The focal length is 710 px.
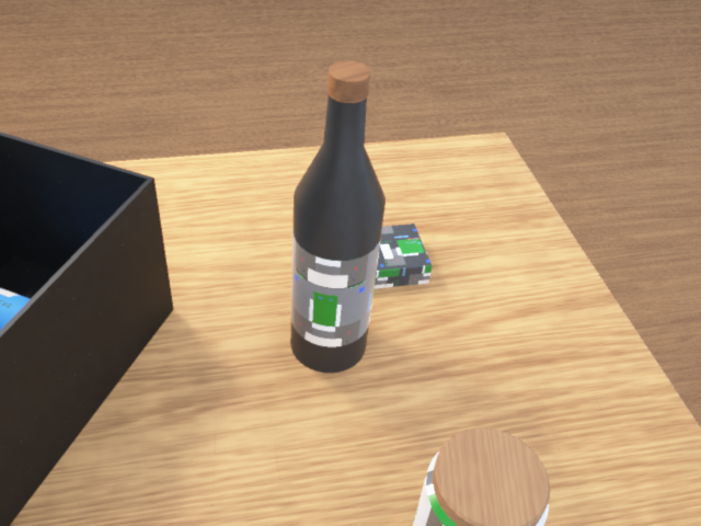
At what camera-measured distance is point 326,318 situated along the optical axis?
63.5 cm

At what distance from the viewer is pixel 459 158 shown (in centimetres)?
96.5

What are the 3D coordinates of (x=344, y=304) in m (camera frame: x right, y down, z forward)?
(-0.005, 0.036, 0.624)

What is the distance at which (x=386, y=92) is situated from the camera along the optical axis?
2633 mm

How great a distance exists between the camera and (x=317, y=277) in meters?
0.604

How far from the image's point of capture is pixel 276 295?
0.759 meters

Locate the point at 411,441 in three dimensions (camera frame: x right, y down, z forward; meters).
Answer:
(0.054, 0.159, 0.643)

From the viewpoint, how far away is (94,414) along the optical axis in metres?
0.637

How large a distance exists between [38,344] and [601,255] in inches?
71.16

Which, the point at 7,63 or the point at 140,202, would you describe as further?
the point at 7,63

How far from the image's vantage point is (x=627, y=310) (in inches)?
75.24

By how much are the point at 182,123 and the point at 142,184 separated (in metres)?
1.878

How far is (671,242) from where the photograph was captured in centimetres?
212.6

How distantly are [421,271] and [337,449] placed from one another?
0.228 meters

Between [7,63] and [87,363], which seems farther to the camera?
[7,63]

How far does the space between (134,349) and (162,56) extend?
228.2cm

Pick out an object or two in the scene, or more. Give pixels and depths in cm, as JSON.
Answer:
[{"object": "bottle", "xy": [336, 232], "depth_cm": 56.5}]
